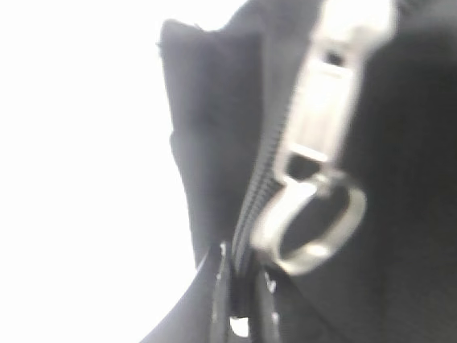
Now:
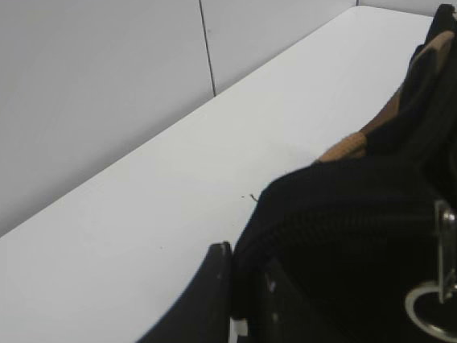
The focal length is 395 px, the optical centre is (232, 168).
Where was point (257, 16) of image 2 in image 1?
out of view
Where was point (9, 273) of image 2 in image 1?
out of view
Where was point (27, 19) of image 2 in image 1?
out of view
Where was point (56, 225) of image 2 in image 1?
out of view
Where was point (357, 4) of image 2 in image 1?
out of view
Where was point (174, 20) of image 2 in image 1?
out of view
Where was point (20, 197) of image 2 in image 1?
out of view
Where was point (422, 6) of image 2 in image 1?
out of view
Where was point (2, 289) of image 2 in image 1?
out of view
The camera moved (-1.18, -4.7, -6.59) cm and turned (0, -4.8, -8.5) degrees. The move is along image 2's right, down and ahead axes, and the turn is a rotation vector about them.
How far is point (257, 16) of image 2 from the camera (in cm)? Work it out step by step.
Same point in image 1: out of view, so can't triangulate
Estimated depth ≈ 62.4 cm
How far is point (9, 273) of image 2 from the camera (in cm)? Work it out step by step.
Same point in image 1: out of view, so can't triangulate
Estimated depth ≈ 37.7 cm
